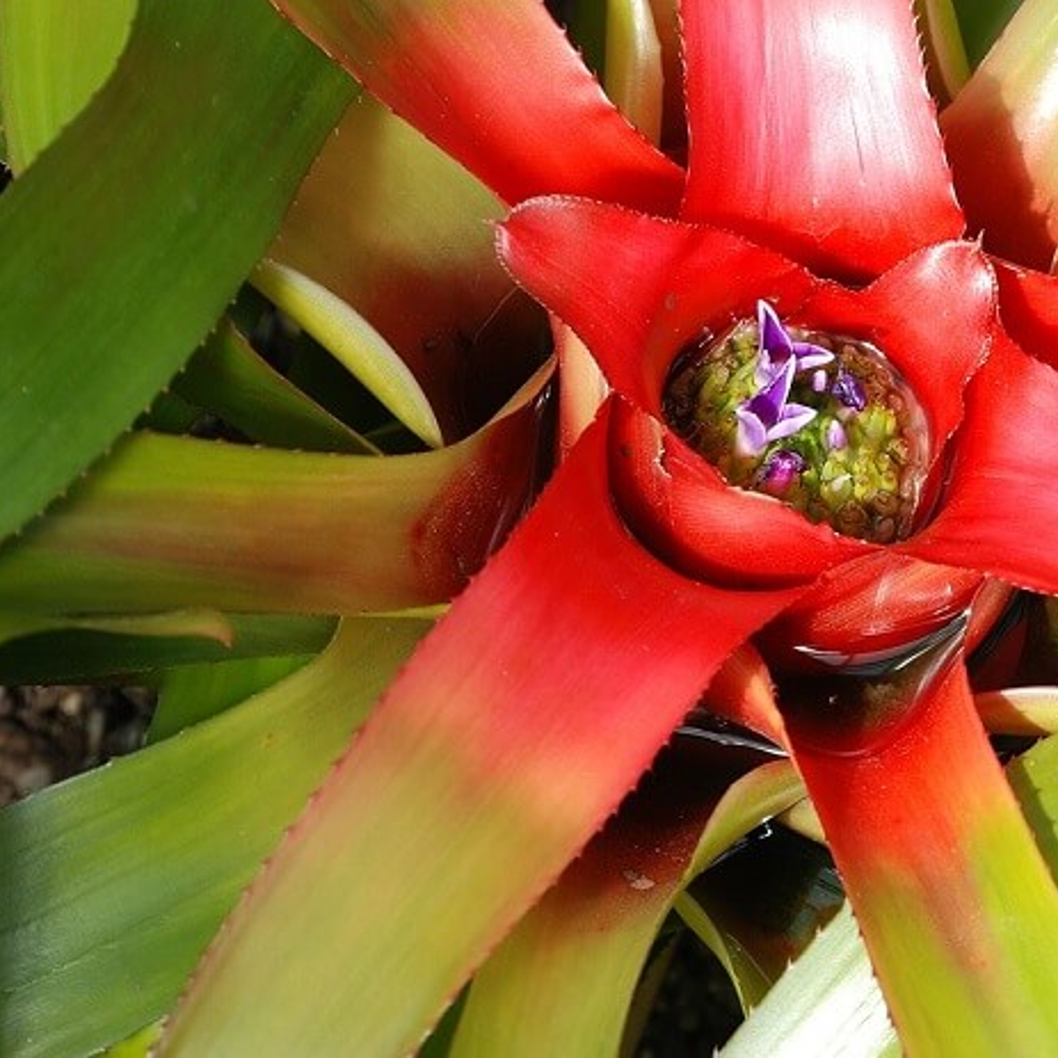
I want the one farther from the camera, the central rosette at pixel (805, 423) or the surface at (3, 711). surface at (3, 711)
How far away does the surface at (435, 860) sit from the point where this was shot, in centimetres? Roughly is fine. 43
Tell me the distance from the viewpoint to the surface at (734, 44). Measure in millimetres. 481
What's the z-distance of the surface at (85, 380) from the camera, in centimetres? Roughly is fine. 46
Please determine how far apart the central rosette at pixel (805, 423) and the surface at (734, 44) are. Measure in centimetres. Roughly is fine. 7
